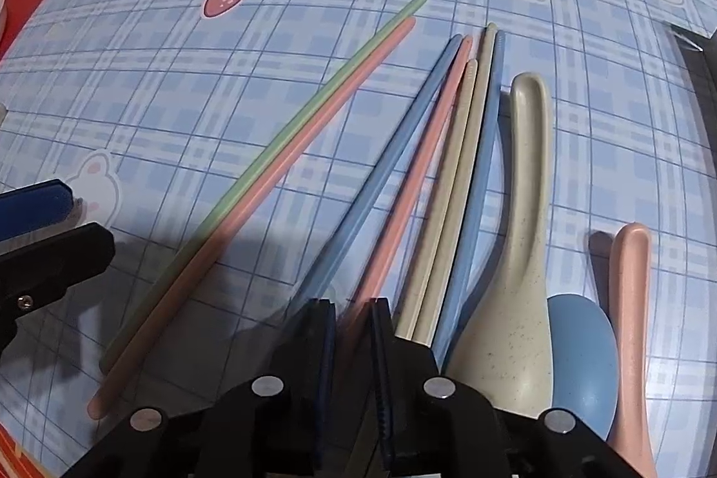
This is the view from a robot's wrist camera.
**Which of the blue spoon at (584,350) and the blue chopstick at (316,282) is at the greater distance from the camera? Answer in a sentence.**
The blue chopstick is the farther one.

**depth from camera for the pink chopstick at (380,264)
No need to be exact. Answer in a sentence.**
Its depth is about 133 millimetres.

